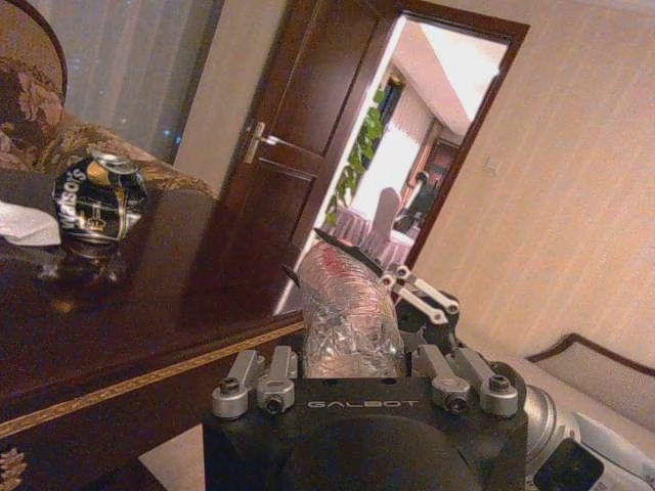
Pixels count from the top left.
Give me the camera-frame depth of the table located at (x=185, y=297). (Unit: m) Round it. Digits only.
0.5
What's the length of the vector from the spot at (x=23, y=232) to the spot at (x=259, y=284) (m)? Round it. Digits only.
0.3
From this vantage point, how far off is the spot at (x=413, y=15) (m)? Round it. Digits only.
2.6
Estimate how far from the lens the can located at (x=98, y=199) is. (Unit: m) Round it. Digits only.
0.5
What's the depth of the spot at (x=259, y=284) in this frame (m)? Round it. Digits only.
0.6
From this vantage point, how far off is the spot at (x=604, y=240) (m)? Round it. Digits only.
2.2
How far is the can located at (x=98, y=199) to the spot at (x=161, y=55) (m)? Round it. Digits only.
2.7
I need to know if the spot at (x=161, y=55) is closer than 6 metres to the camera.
Yes.
